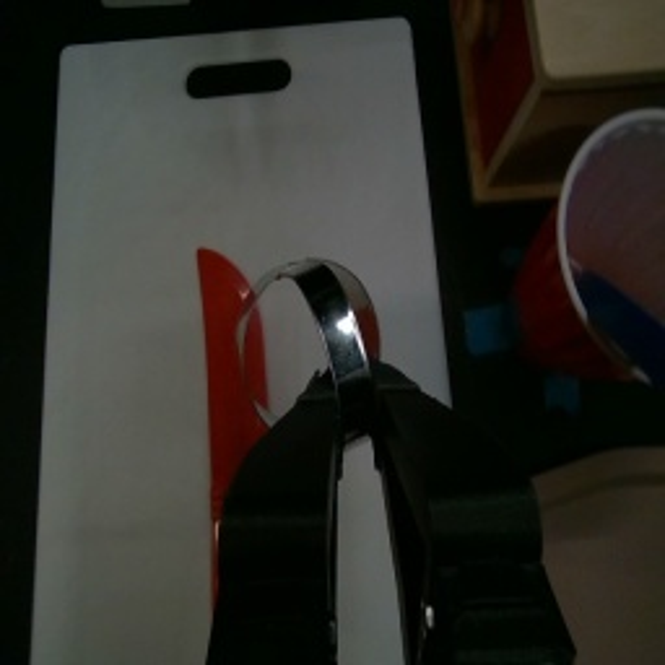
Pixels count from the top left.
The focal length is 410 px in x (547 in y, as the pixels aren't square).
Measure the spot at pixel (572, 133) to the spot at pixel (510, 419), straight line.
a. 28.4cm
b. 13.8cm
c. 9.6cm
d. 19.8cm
b
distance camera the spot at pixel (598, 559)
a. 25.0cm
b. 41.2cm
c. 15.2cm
a
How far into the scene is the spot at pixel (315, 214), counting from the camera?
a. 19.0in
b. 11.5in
b
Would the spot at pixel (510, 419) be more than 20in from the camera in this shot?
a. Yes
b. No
b
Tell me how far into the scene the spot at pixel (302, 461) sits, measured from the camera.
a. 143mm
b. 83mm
b
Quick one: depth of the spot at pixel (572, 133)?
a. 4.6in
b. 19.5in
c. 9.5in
c
